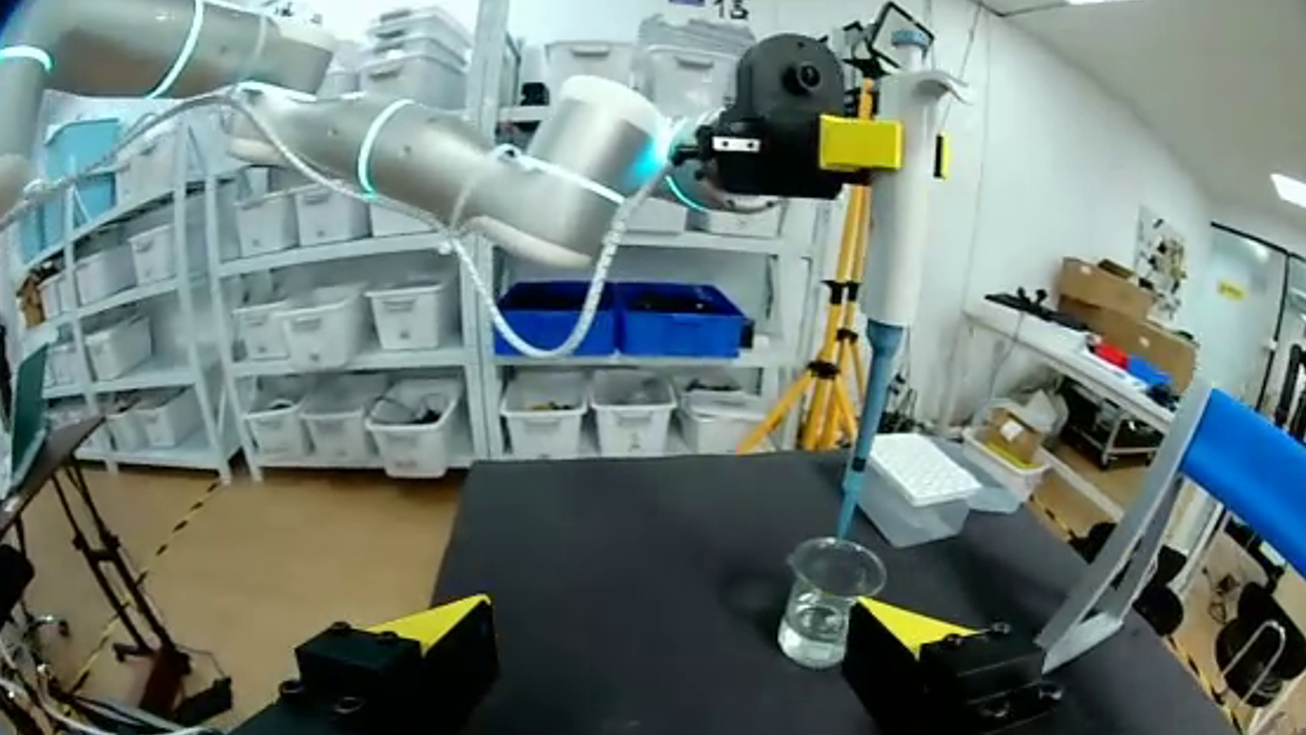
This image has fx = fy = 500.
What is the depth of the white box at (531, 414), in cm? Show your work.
Physical size ≈ 30.0 cm
Opposite edges: (500, 414), (585, 414)
Size in pixels = 585 − 500 = 85 px
Distance = focal length × physical size / size in pixels = 500 × 30.0 / 85 = 176.5 cm
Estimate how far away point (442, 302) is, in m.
1.585
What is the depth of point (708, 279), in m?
2.172
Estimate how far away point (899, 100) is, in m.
0.164
